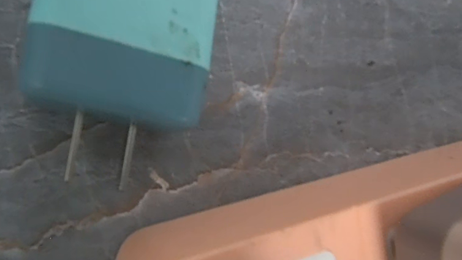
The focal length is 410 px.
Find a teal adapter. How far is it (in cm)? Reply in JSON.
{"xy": [117, 51], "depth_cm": 8.8}
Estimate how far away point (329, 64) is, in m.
0.137
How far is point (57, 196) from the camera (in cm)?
10.9
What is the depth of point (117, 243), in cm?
11.3
